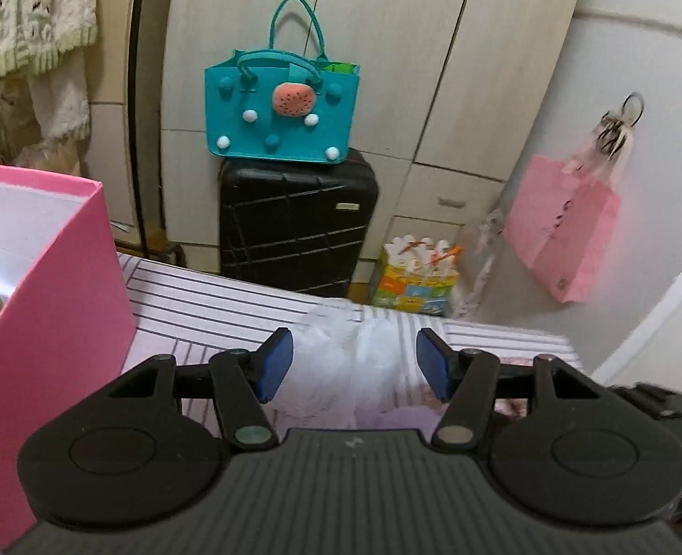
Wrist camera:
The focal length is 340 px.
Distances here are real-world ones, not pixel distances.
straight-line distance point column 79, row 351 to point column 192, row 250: 97.5 centimetres
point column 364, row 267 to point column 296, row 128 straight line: 62.5 centimetres
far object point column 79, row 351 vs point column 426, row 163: point column 426, row 163
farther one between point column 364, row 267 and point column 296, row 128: point column 364, row 267
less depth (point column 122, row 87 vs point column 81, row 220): point column 81, row 220
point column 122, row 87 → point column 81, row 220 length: 96.1 centimetres
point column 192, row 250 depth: 102.5 centimetres
